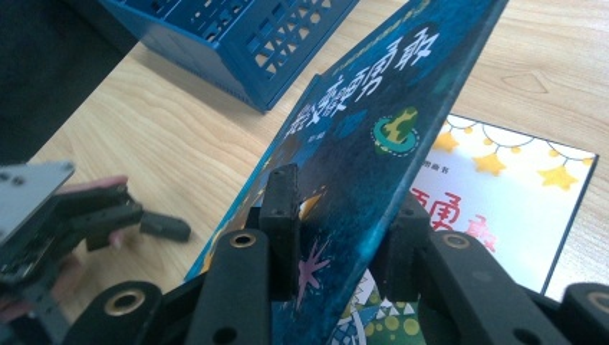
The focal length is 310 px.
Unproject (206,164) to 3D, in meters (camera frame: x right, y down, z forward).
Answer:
(-0.097, -0.007, 0.308)

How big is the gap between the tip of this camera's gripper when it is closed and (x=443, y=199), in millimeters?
140

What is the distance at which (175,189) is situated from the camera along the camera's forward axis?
12.16 inches

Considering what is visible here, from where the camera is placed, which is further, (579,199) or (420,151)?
(579,199)

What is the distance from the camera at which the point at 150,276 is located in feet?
0.904

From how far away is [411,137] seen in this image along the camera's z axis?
0.080 meters

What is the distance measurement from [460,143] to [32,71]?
1.171m

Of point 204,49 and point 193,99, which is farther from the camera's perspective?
point 193,99

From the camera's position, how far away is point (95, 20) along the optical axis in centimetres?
98.5

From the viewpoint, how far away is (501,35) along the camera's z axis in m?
0.257

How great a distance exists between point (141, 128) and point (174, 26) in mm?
151

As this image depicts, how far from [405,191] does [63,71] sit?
1230 millimetres

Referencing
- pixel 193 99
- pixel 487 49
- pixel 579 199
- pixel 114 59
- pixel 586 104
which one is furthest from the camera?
pixel 114 59

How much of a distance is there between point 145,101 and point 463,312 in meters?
0.416

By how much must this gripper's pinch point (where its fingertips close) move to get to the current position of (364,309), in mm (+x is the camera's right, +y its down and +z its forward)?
(31, 84, 93)

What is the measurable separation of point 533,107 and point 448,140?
6.2 centimetres

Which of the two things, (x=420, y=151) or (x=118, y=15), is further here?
(x=118, y=15)

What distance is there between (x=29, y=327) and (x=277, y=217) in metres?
0.211

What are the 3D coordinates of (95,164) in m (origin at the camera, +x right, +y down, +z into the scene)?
(-0.248, -0.009, 0.369)

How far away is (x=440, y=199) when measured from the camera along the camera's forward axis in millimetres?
220

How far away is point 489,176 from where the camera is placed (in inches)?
8.47

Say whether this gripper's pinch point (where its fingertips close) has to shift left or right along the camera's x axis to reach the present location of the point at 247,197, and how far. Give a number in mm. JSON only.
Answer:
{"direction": "left", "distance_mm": 55}

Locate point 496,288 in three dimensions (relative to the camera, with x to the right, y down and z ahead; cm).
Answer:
(3.5, 2.1, 5.7)

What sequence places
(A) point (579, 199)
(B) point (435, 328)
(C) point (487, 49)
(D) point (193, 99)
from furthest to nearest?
(D) point (193, 99) → (C) point (487, 49) → (A) point (579, 199) → (B) point (435, 328)

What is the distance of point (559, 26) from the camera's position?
24.3 cm

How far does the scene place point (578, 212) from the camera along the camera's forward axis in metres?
0.189

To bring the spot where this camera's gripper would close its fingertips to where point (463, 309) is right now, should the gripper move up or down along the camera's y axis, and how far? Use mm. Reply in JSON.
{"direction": "down", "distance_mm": 18}
